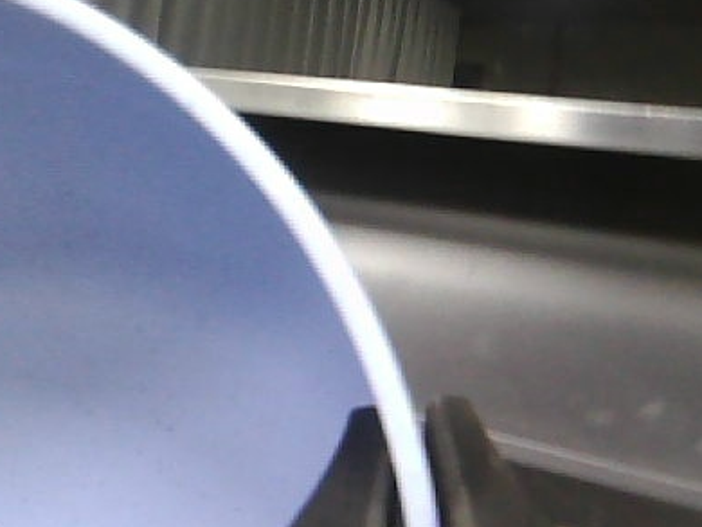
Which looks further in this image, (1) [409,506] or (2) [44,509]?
(2) [44,509]

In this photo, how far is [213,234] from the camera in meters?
0.136

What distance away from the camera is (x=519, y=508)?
8.6 centimetres

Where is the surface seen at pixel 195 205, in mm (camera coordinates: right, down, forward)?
(-23, -9, 135)

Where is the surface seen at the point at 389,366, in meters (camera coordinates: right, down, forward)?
(0.004, 0.011, 0.097)

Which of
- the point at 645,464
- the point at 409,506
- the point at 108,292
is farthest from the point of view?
the point at 645,464

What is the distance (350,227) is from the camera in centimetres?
40.3

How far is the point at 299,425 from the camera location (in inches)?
5.52

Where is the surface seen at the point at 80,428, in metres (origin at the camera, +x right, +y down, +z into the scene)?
(-0.046, 0.028, 0.155)

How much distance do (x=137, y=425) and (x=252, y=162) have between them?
2.82 inches

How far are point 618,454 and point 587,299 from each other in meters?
0.066

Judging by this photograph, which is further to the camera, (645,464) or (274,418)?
(645,464)

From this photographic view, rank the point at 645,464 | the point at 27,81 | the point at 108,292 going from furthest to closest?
the point at 645,464 → the point at 108,292 → the point at 27,81

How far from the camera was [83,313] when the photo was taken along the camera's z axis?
0.153 metres

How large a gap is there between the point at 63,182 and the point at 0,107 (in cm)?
1.5

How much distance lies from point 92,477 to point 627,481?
0.198 m

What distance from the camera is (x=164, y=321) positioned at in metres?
0.148

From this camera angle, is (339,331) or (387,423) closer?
(387,423)

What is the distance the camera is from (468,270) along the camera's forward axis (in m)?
0.370

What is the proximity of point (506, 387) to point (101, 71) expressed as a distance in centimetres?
24.2

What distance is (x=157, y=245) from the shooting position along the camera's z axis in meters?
0.143

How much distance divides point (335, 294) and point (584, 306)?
26.5cm

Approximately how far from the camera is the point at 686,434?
0.996 ft
